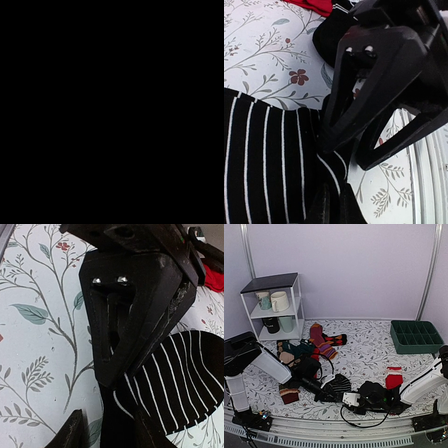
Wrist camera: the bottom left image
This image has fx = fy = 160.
Q1. lateral delta fingertips to the sock seen at x=190, y=373
A1. From here, 7.7 centimetres to the right.

Q2. Along the direction of approach, how far does the sock seen at x=190, y=373 lie ahead of the tips?
A2. 4.2 centimetres from the fingertips.

